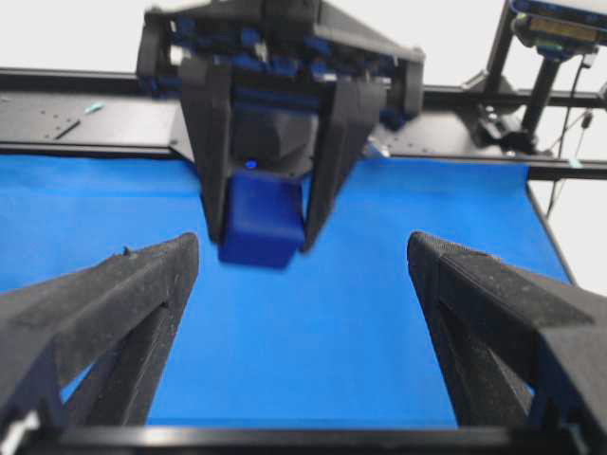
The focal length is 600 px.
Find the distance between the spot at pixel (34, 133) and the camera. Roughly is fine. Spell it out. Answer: Seven hundred two millimetres
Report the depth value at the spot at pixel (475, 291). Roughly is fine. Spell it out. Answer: One hundred fifteen millimetres
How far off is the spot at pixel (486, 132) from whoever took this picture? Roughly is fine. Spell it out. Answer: Seven hundred fifty-one millimetres
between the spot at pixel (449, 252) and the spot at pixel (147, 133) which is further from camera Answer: The spot at pixel (147, 133)
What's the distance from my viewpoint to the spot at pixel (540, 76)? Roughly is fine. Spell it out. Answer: Seven hundred eleven millimetres
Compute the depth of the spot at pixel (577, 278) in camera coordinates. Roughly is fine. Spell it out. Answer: Five hundred eighty-two millimetres
